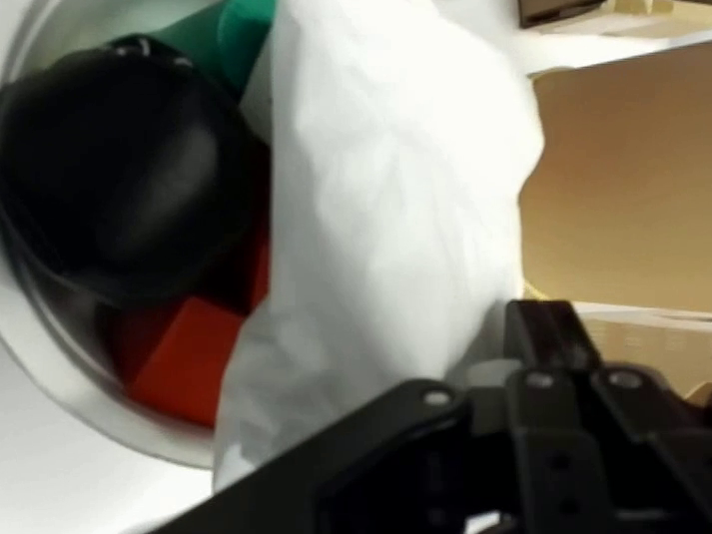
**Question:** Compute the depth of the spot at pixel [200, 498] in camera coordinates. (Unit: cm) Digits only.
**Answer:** 24.9

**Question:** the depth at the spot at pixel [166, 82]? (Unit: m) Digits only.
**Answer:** 0.154

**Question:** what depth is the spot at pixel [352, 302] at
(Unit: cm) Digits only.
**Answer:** 14.8

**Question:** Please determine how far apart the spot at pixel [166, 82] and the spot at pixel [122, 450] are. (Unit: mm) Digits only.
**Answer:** 128

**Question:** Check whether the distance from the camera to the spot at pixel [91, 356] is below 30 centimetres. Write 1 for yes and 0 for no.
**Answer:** 1

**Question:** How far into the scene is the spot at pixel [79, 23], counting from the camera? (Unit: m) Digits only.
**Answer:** 0.181

